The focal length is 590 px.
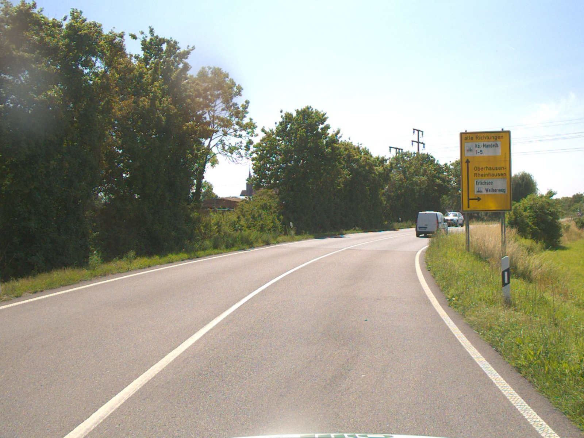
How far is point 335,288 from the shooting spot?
12.6 meters

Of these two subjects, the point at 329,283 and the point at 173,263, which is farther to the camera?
the point at 173,263

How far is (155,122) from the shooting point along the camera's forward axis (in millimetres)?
21473

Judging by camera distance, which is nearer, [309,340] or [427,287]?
[309,340]

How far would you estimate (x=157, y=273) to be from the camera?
1475 cm

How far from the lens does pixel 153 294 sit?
1132cm

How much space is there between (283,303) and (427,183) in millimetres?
63452

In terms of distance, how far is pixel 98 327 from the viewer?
795 centimetres

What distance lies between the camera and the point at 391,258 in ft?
71.6

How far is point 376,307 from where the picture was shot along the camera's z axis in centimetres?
1011

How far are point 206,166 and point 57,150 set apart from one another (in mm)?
13028

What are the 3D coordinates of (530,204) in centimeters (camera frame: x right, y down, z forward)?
(1976, -118, 4809)

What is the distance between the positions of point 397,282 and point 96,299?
6.85 meters

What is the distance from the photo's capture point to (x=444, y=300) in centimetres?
1099

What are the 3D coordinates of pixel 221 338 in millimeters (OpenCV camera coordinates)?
(-879, 1432, 7441)

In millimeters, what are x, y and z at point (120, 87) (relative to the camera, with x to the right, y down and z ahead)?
(-6065, -4467, 21179)

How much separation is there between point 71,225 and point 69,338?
10.1 m

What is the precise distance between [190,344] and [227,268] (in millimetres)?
9561

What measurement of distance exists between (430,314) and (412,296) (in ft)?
6.57

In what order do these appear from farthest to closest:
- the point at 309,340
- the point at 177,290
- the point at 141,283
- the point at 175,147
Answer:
the point at 175,147
the point at 141,283
the point at 177,290
the point at 309,340

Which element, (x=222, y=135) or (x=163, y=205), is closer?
(x=163, y=205)

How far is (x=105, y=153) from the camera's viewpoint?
61.2ft

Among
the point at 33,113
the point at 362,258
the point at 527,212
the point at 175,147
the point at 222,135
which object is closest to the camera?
the point at 33,113
